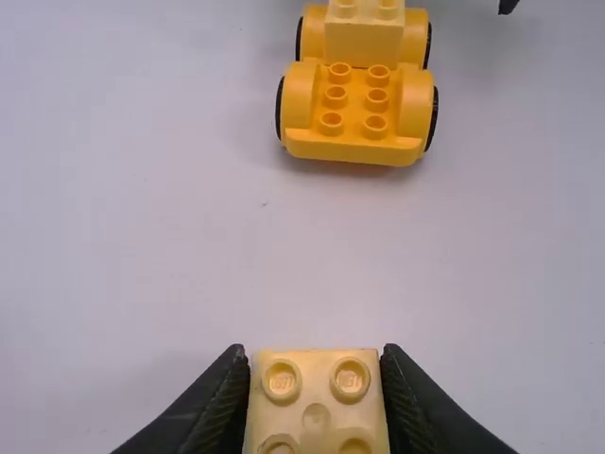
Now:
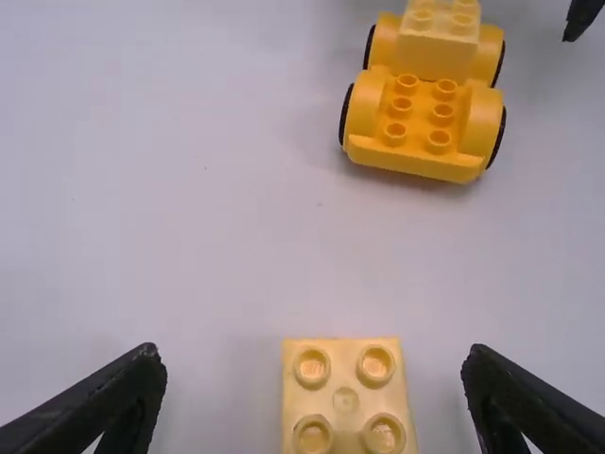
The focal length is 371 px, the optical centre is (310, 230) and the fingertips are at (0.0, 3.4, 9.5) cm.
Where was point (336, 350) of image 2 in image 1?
[308, 363]
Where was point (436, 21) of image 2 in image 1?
[360, 7]
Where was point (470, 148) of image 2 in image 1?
[407, 131]
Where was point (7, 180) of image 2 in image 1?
out of view
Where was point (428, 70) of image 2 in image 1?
[359, 57]
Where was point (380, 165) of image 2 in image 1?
[320, 156]
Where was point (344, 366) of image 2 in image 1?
[316, 380]
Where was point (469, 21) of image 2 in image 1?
[393, 4]
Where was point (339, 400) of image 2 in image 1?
[310, 418]
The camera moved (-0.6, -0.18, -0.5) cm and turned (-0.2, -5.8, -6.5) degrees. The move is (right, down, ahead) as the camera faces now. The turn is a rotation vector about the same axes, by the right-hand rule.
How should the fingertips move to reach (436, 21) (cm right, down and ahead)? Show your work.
Match in image 1: (360, 7)
Lens distortion: small
Without the rotation = (360, 7) rotated by (0.2, 5.8, 6.5) degrees = (425, 10)
Disparity in x = 425 - 436 = -11 px
Pixels from centre = 425 - 310 = 115 px
Depth = (focal length × move right - pixels from centre × move ahead) / disparity = (371 × (-0.6) - 115 × (-0.5)) / (-11) = (-222.6 - (-57.5)) / (-11) = -165.1 / (-11) = 15.0 cm
Right of the camera = (x - centre x) × depth / focal length = (436 - 310) × 15.0 / 371 = 5.1 cm
Down from the camera = (y - centre y) × depth / focal length = (21 - 230) × 15.0 / 371 = -8.5 cm
Offset = (right, down, depth) - fingertips = (5.1, -8.5, 15.0) - (0.0, 3.4, 9.5) = (5.1, -11.9, 5.5) cm
Would closing now pinch that exact spot? no
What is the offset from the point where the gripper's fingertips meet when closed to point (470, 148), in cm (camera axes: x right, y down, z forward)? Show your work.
Match in image 1: (407, 131)
Lens distortion: small, but the point shifts too little to triangulate reliably
Depth by eye ≈ 13.5 cm
Right of the camera = (x - centre x) × depth / focal length = (470 - 310) × 13.5 / 371 = 5.8 cm
Down from the camera = (y - centre y) × depth / focal length = (148 - 230) × 13.5 / 371 = -3.0 cm
Offset = (right, down, depth) - fingertips = (5.8, -3.0, 13.5) - (0.0, 3.4, 9.5) = (5.8, -6.4, 4.0) cm
Would closing now pinch that exact spot? no
